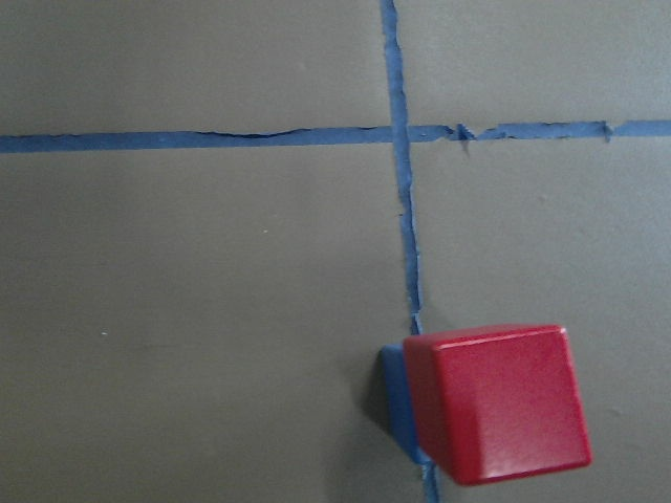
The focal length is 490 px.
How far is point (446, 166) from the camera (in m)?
0.28
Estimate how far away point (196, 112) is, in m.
0.28
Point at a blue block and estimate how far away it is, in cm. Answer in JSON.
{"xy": [404, 432], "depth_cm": 23.3}
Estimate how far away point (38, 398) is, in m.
0.25
